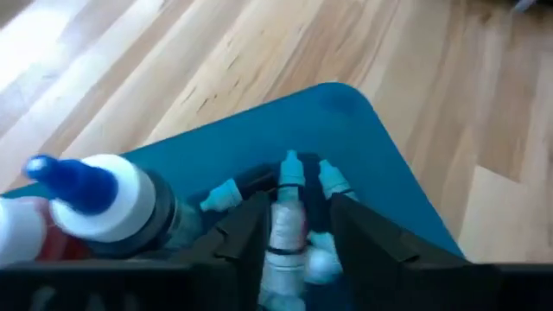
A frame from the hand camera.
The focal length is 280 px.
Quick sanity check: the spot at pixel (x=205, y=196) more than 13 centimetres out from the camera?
yes
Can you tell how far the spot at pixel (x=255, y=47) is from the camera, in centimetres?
23 centimetres
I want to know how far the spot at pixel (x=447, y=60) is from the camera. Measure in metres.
0.24 metres
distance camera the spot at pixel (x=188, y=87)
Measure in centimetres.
22 centimetres
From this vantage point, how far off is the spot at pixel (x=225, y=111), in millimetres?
212 millimetres
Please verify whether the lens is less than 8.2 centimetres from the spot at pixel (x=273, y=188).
no
